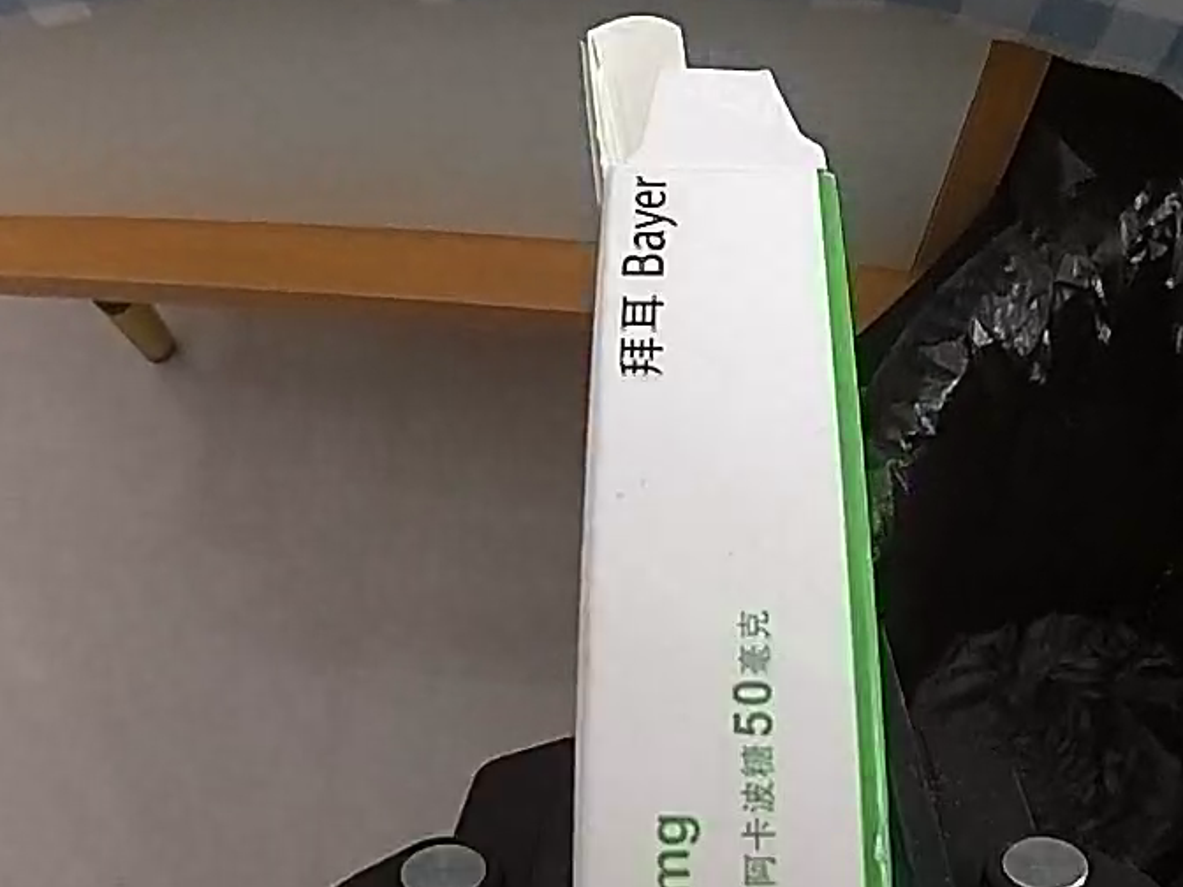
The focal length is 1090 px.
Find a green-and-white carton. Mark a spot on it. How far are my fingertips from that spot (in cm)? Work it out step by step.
Where the fingertips would meet: pixel (734, 693), depth ≈ 13.1 cm
Green-and-white carton: pixel (731, 865), depth ≈ 6.4 cm
Forward = object depth - fingertip depth = 6.4 - 13.1 = -6.7 cm
Right of the fingertips ≈ 0.0 cm
Down from the fingertips ≈ -0.6 cm
Straight-line distance = sqrt(forward^2 + right^2 + down^2) = sqrt((-6.7)^2 + 0.0^2 + (-0.6)^2) = 6.7 cm
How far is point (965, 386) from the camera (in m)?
0.227
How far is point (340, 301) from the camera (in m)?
0.351
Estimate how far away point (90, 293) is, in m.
0.351
